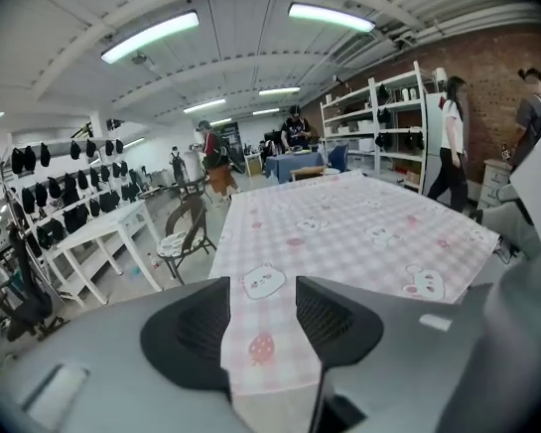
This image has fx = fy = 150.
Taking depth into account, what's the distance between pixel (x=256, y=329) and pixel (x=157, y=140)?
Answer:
Just about 240.1 in.
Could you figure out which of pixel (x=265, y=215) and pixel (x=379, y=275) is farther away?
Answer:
Pixel (x=265, y=215) is further.
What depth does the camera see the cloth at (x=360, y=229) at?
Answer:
It's roughly 14.2 in from the lens.
